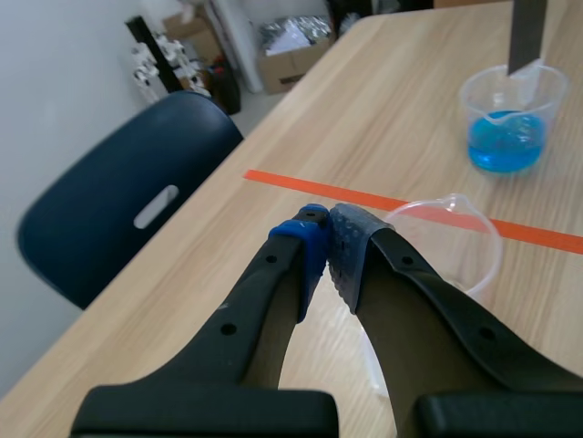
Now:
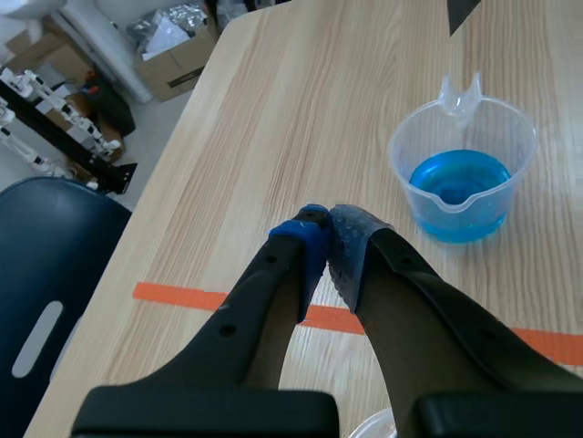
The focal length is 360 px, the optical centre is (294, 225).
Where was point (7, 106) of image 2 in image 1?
[155, 64]
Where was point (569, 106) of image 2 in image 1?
out of view
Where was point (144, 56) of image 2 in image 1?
[267, 52]
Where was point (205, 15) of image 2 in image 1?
[329, 30]
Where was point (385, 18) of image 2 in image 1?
[489, 32]
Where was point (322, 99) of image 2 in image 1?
[420, 78]
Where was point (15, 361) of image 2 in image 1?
[136, 216]
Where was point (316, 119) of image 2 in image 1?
[411, 90]
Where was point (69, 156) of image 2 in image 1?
hidden
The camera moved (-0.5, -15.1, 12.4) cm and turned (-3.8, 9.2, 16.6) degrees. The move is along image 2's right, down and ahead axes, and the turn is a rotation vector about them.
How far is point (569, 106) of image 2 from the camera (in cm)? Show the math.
In image 1: out of view, so can't triangulate
Depth ≈ 32.7 cm
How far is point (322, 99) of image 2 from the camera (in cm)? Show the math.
In image 1: (420, 78)
Lens distortion: small
Corrected for the turn = (420, 78) rotated by (3.8, -9.2, -16.6) degrees = (312, 33)
Disparity in y = 33 - 99 = -66 px
Pixels from centre = 33 - 225 = -192 px
Depth = (focal length · move down - pixels from centre · move ahead) / disparity = (360 · (-15.1) - (-192) · 12.4) / (-66) = (-5436 - (-2380.8)) / (-66) = -3055.2 / (-66) = 46.3 cm
